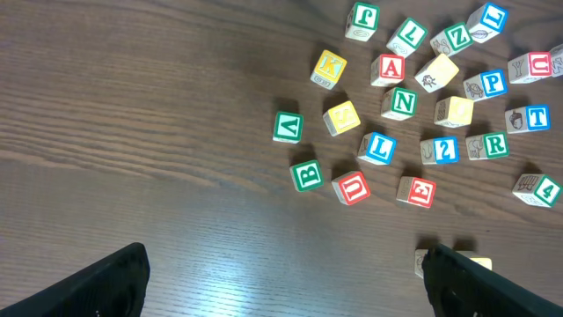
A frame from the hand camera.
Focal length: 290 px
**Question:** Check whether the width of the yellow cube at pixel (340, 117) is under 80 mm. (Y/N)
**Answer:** Y

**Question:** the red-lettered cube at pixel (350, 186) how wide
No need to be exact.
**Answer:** 36 mm

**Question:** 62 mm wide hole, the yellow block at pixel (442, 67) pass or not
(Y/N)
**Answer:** Y

